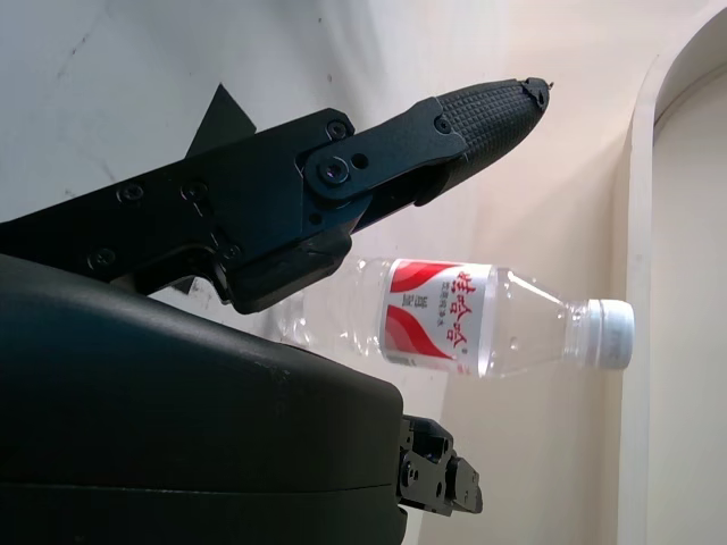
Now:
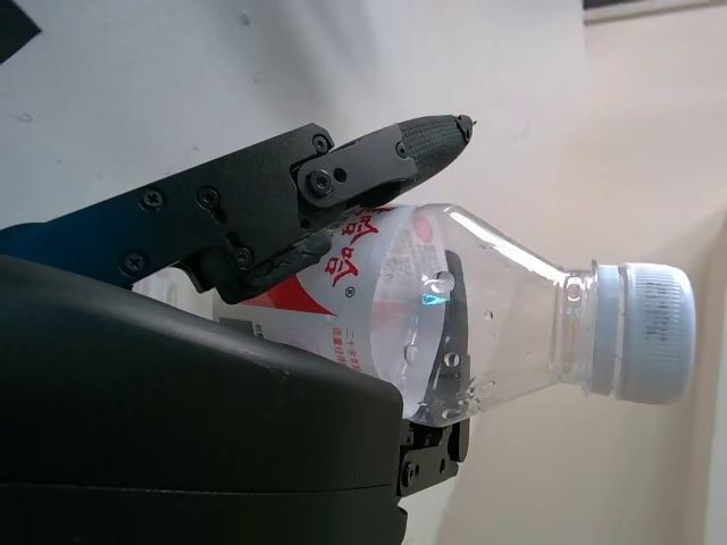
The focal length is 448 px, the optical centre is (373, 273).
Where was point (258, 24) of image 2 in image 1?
[329, 65]
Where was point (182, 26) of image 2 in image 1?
[298, 85]
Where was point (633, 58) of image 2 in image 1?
[549, 0]
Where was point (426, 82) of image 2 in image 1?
[414, 69]
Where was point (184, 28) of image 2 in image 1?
[299, 86]
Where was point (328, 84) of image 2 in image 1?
[364, 95]
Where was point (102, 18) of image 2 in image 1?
[269, 97]
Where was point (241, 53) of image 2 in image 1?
[324, 92]
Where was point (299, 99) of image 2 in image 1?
[352, 113]
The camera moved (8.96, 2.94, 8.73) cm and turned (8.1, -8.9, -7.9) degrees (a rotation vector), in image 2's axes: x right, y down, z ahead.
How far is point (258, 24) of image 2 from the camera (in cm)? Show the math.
Match in image 1: (329, 65)
Lens distortion: small
Corrected for the turn = (329, 65) rotated by (-8.1, 8.9, 7.9) degrees = (422, 138)
Parallax in x = 422 - 258 = 164 px
Pixels from centre = 422 - 373 = 49 px
Depth = (focal length * move right - pixels from centre * move ahead) / parallax = (448 * 8.96 - 49 * 8.73) / 164 = (4014.08 - 427.77) / 164 = 3586.31 / 164 = 21.9 cm
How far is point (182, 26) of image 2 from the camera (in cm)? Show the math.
Match in image 1: (298, 85)
Lens distortion: small
Corrected for the turn = (298, 85) rotated by (-8.1, 8.9, 7.9) degrees = (391, 154)
Parallax in x = 391 - 182 = 209 px
Pixels from centre = 391 - 373 = 18 px
Depth = (focal length * move right - pixels from centre * move ahead) / parallax = (448 * 8.96 - 18 * 8.73) / 209 = (4014.08 - 157.14) / 209 = 3856.94 / 209 = 18.5 cm
